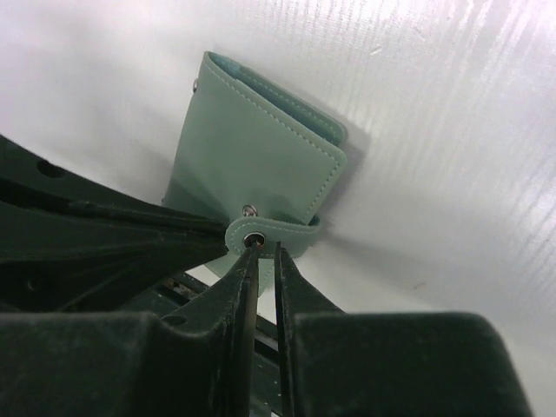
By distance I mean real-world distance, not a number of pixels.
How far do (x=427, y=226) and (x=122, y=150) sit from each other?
7.08 inches

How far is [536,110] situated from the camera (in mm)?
113

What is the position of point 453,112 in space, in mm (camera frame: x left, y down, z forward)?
(-64, -36, 125)

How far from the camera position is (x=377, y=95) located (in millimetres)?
134

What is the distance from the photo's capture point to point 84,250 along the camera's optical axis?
120 mm

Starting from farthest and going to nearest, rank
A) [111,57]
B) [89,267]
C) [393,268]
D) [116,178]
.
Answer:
[116,178] > [111,57] > [393,268] > [89,267]

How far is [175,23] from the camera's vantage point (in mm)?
164

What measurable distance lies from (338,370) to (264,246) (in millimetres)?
122

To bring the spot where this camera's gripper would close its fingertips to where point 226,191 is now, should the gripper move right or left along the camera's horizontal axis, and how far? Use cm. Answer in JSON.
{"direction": "left", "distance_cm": 2.0}

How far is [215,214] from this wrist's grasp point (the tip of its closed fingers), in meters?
0.039

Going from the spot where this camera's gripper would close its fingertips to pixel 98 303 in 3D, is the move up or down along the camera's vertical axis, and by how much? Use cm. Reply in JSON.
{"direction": "down", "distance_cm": 2.3}

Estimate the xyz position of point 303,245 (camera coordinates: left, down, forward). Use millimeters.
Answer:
(-10, 16, 153)

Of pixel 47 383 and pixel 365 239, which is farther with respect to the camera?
pixel 365 239

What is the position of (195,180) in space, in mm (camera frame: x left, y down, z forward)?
(42, -15, 171)

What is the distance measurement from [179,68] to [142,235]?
0.089 meters

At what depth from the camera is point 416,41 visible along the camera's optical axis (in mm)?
122

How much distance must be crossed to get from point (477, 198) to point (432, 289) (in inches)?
1.82

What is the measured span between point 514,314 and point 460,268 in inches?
1.11

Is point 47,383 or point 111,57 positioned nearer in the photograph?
point 47,383

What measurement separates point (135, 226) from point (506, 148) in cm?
14.5

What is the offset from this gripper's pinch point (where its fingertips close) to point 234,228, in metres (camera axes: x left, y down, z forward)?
(0.014, -0.012, 0.001)

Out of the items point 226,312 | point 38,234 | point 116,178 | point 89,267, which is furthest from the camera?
point 116,178

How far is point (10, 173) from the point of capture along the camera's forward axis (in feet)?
0.375

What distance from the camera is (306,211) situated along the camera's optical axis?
146mm

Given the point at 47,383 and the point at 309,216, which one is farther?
the point at 309,216

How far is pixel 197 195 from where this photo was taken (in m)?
0.173

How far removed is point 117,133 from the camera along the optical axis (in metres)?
0.208
